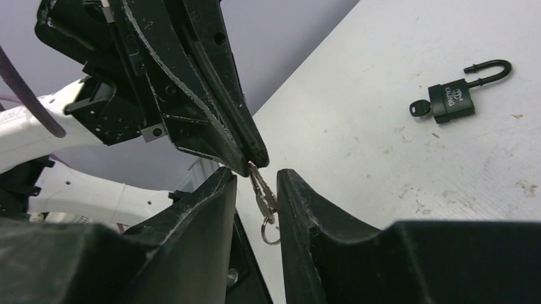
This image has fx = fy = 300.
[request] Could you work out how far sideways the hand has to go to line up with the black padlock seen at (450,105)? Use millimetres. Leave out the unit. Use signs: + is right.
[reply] 261
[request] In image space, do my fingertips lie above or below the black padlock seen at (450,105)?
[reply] Below
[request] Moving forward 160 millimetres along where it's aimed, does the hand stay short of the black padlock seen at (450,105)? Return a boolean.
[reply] True
